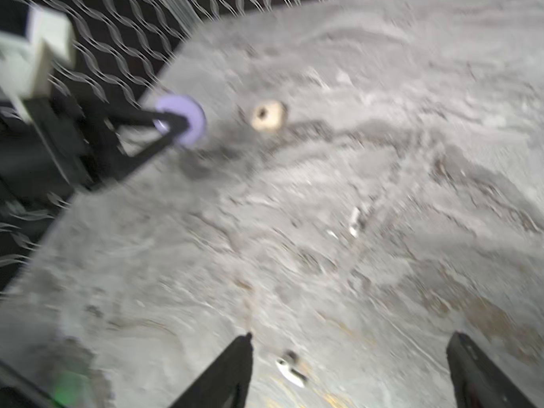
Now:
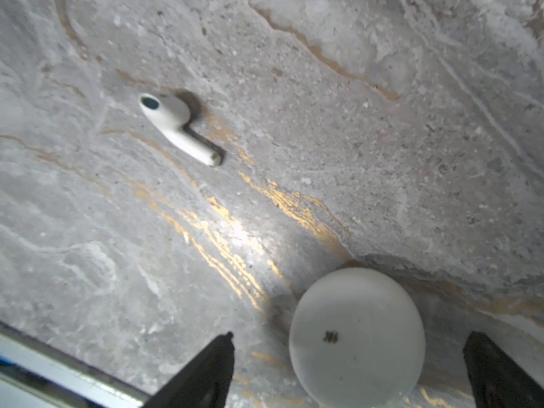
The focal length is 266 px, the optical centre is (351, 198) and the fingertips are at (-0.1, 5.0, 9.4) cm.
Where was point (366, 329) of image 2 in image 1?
out of view
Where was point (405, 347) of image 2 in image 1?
out of view
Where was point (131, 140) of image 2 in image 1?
[268, 378]
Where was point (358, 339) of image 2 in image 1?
out of view
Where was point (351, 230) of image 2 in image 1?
out of view
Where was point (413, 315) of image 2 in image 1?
out of view
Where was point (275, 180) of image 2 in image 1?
[329, 390]
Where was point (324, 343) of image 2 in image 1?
out of view
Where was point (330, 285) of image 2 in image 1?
out of view
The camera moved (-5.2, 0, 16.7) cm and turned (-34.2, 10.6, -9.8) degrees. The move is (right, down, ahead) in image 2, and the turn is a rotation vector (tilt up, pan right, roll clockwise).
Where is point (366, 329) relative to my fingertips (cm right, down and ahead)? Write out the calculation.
Match in image 1: out of view, so can't triangulate
Depth by eye ≈ 9.1 cm
Right of the camera ≈ 0.5 cm
Down from the camera ≈ 4.2 cm
From the fingertips = (right, down, depth) - fingertips = (0.5, 4.2, 9.1) - (-0.1, 5.0, 9.4) = (0.6, -0.8, -0.3) cm
Is that point where the fingertips would close? yes
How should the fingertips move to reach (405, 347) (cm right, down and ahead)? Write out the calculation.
Match in image 1: out of view, so can't triangulate
Depth by eye ≈ 9.1 cm
Right of the camera ≈ 1.9 cm
Down from the camera ≈ 4.8 cm
From the fingertips = (right, down, depth) - fingertips = (1.9, 4.8, 9.1) - (-0.1, 5.0, 9.4) = (2.0, -0.2, -0.3) cm
Is that point where the fingertips would close? yes
